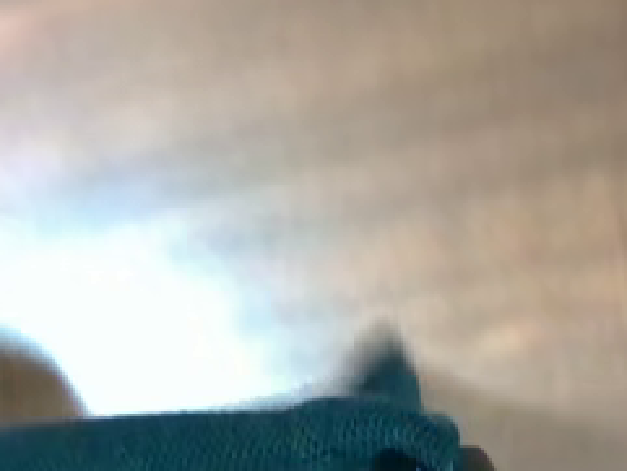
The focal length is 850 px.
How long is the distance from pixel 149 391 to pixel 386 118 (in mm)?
244

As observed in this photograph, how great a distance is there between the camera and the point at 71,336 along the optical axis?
24.78 inches

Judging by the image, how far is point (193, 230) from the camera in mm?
618

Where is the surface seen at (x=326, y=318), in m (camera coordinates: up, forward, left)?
(-0.053, 0.560, -0.011)

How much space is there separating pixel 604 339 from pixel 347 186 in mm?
201

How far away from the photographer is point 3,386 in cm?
63.9

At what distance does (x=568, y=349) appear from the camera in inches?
19.44

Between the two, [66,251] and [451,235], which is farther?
[66,251]

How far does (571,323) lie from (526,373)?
4.0 centimetres

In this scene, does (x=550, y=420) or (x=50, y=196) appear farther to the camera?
(x=50, y=196)

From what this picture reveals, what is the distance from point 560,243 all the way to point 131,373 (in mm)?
302

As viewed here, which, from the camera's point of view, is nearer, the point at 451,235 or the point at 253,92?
the point at 451,235

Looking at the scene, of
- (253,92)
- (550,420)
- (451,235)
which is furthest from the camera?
(253,92)

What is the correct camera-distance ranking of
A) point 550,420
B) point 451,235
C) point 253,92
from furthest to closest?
point 253,92
point 451,235
point 550,420

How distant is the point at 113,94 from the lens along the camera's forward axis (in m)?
0.683

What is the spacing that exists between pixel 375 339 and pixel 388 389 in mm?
32

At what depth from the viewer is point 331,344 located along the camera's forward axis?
553mm

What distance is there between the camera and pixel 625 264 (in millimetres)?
494

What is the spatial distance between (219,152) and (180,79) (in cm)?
7.6

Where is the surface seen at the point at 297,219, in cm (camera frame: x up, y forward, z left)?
(1.1, 58.8, 0.8)

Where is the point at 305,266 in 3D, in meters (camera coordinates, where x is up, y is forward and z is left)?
(-0.020, 0.576, 0.003)

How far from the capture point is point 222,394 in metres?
0.572

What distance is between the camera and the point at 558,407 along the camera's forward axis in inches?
19.17
